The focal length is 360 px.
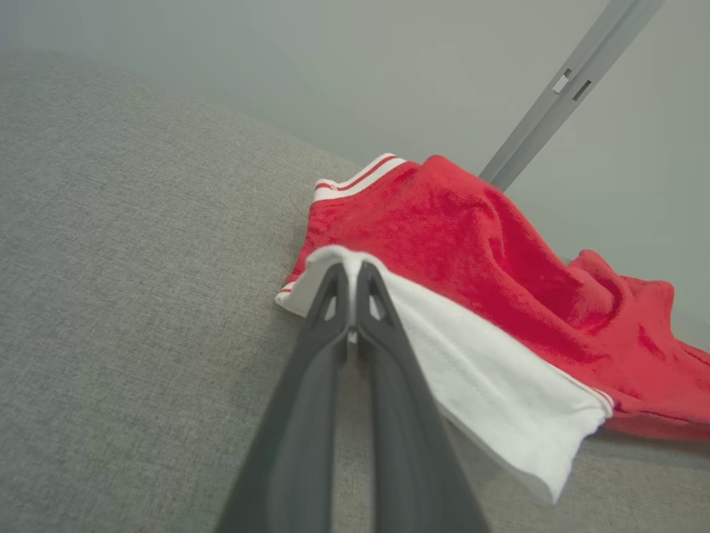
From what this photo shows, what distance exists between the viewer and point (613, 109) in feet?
1.870

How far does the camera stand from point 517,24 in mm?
500

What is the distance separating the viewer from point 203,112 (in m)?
0.290

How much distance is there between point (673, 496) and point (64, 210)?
39.3cm

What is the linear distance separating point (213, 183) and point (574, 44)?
1.877 ft

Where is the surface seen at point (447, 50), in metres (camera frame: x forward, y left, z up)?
(0.532, -0.139, 0.326)

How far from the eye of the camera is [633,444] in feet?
0.783

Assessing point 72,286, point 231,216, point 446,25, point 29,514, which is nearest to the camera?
point 29,514

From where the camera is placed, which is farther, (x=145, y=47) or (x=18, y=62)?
(x=145, y=47)

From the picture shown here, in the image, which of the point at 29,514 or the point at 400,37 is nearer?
the point at 29,514

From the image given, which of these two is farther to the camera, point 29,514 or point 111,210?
point 111,210

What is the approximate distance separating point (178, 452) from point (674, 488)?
29.5cm

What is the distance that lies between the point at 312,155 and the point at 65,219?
193 millimetres

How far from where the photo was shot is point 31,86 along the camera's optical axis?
9.08 inches

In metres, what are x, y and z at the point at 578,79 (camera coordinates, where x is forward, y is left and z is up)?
(0.550, -0.348, 0.290)

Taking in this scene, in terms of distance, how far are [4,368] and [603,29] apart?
73.0cm

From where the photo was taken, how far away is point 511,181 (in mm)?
671

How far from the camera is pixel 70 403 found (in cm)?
12.9

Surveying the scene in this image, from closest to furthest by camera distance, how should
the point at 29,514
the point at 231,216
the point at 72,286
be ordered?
the point at 29,514
the point at 72,286
the point at 231,216

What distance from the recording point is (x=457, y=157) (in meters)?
0.659

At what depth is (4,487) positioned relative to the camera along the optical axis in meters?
0.108

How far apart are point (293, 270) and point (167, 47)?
0.542m

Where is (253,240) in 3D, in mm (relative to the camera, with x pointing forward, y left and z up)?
(216, 62, 16)
